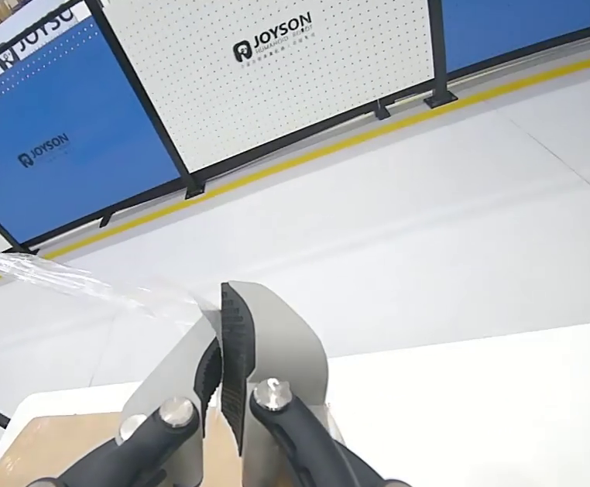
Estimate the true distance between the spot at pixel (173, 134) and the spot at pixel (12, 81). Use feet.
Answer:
3.1 feet.
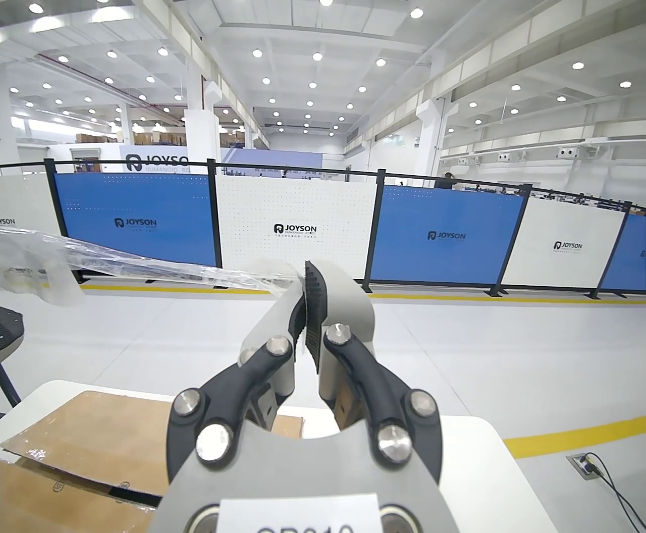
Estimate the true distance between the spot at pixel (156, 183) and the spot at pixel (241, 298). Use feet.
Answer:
4.2 feet.
